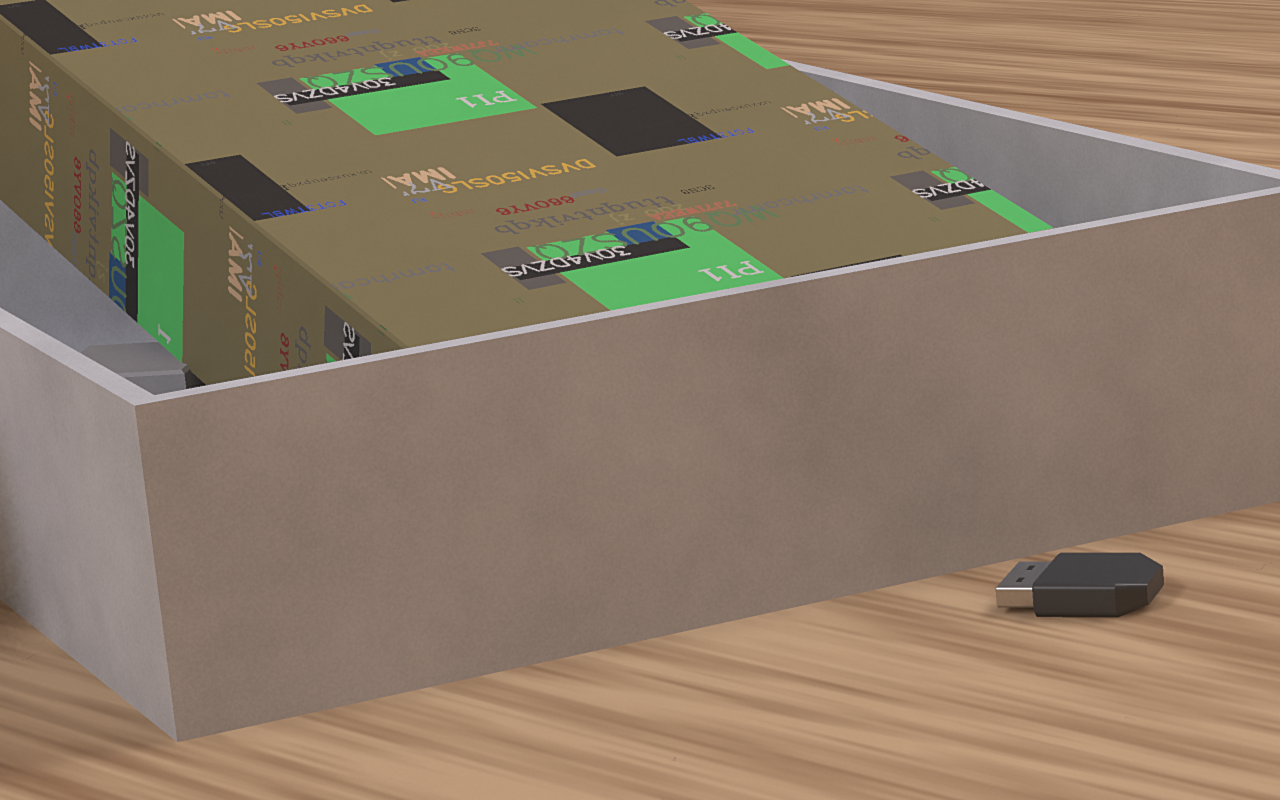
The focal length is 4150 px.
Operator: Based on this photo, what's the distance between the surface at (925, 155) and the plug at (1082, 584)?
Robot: about 20.6 centimetres
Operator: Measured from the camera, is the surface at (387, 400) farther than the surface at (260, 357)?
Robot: no
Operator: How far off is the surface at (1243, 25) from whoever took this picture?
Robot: about 173.2 centimetres
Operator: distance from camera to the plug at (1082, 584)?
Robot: about 91.9 centimetres
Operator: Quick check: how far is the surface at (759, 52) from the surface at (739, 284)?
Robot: about 15.9 centimetres
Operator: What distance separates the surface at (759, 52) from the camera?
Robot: about 115.6 centimetres
